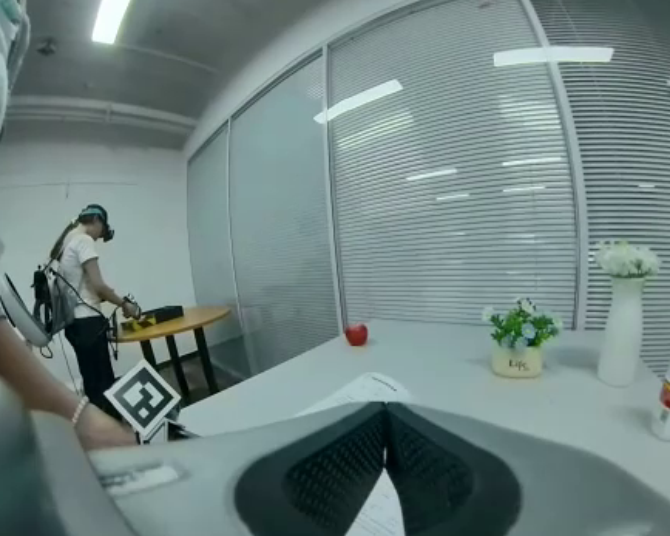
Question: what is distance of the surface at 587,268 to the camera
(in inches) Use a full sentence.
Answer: The surface at 587,268 lies at roughly 20.5 inches from the camera.

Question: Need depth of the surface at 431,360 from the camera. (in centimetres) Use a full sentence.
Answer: In this image, the depth of the surface at 431,360 is roughly 59.4 centimetres.

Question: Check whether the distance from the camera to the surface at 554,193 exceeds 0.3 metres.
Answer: Yes

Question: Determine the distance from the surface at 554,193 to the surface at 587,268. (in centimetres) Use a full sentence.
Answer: Between the surface at 554,193 and the surface at 587,268, the distance is 30.1 centimetres.

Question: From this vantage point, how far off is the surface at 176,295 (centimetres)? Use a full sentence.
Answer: Looking through the camera, the surface at 176,295 is about 265.4 centimetres away.

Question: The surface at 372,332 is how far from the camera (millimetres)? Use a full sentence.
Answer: The range from the camera to the surface at 372,332 is 933 millimetres.

